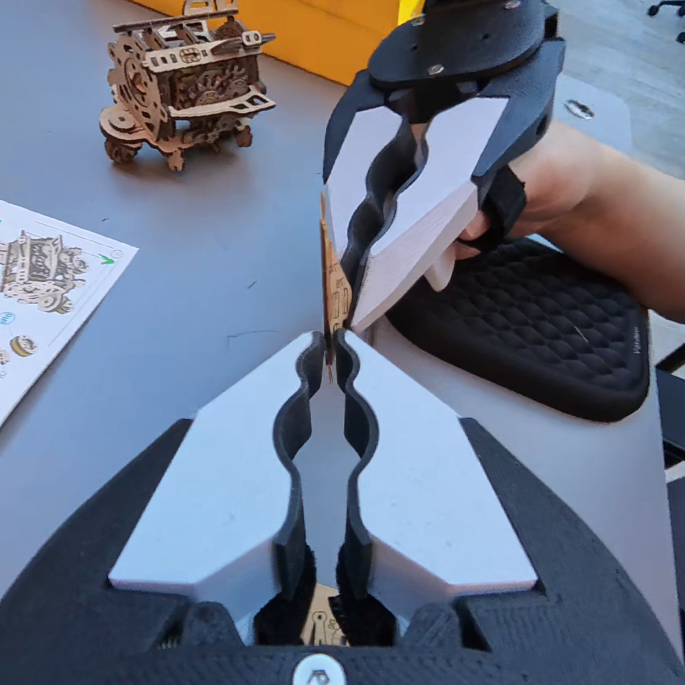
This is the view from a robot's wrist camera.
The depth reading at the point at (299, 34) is 40.3 cm.
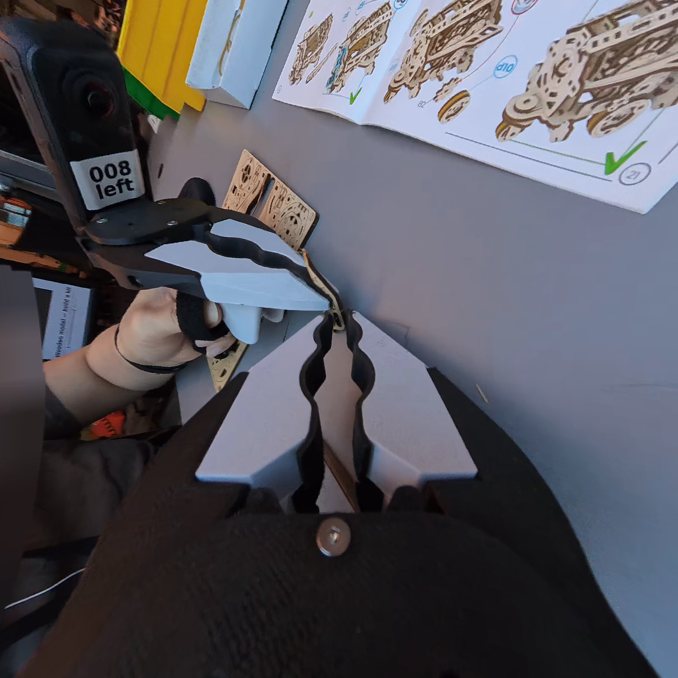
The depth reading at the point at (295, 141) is 22.7 cm.
